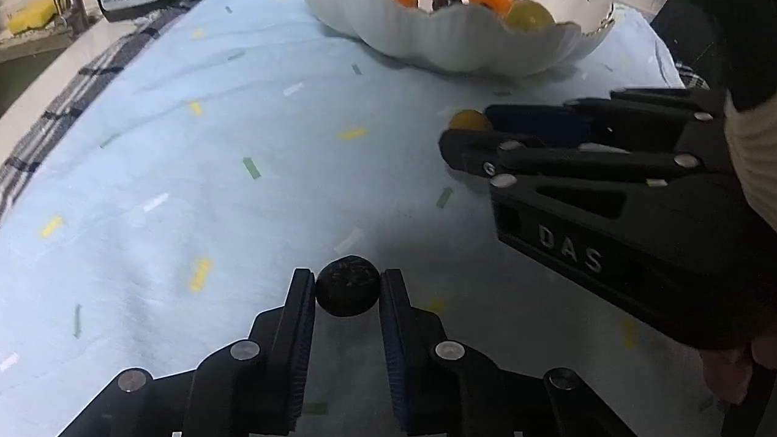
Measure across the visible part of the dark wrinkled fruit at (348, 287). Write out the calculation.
Actual span ≈ 2.0 cm
Endpoints: (348, 256), (348, 317)
Apparent span = 317 − 256 = 61 px
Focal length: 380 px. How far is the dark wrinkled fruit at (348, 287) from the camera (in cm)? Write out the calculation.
Distance from the camera = focal length × actual span / apparent span = 380 × 2.0 / 61 = 12.5 cm
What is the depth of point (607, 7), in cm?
23.5
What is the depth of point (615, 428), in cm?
4.4
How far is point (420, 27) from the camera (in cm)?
20.2
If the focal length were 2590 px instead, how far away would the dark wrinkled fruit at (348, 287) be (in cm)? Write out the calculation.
Distance from the camera = focal length × actual span / apparent span = 2590 × 2.0 / 61 = 84.9 cm
